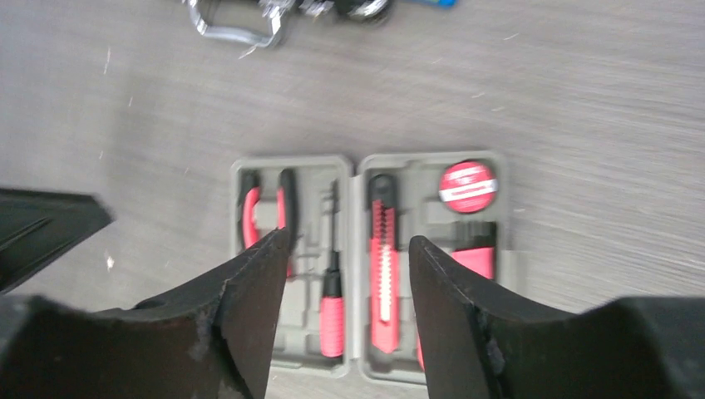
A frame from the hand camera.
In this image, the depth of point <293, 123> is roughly 366 mm.
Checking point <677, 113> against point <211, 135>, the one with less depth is point <677, 113>.
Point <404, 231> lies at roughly 325 mm from the camera.
